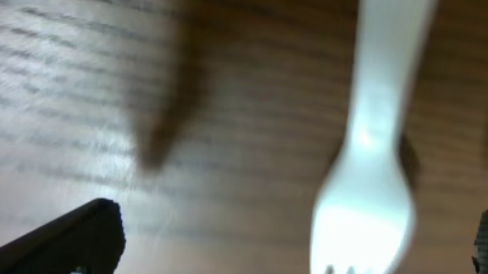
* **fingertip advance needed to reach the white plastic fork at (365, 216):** 0.5 in.
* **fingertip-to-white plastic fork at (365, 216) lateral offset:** Right: 0.7 in.
